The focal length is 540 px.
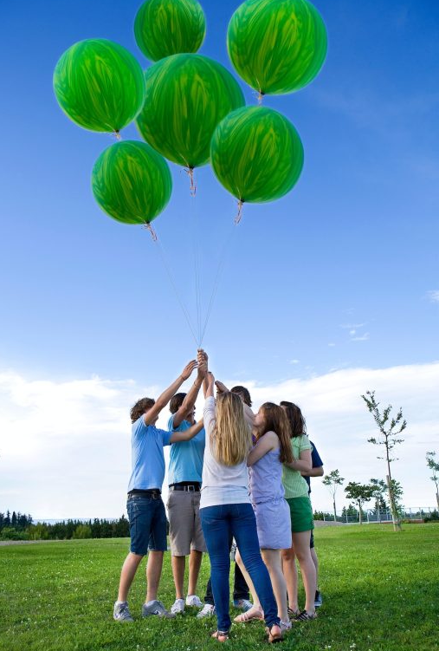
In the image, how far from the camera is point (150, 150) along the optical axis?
5702 mm

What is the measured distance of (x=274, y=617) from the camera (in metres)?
4.15

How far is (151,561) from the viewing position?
210 inches

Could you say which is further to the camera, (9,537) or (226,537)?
(9,537)

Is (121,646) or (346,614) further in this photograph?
(346,614)

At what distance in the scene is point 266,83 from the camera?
5654mm

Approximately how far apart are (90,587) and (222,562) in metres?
4.59

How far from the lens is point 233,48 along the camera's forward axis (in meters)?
5.56

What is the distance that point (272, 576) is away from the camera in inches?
179

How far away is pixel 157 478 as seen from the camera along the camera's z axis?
17.5 feet

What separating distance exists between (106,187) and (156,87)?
3.68ft

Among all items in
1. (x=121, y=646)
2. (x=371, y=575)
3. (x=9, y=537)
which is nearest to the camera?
(x=121, y=646)

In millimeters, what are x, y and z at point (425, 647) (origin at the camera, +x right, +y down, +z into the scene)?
(1474, 2299, 3879)

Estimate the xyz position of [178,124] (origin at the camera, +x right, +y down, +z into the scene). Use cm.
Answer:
(-40, -199, 533)

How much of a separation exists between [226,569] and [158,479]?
4.14 ft

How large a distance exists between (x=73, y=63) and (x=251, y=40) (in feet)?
5.87

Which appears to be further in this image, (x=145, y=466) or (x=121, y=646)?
(x=145, y=466)

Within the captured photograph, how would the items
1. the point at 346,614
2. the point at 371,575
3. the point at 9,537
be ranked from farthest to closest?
the point at 9,537 > the point at 371,575 > the point at 346,614

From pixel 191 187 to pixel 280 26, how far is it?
1.79 metres

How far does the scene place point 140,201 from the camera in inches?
225

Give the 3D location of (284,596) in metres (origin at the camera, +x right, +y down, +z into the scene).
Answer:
(0.54, 2.25, 4.48)

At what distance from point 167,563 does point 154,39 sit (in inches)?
422

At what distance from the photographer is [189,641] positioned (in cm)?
423
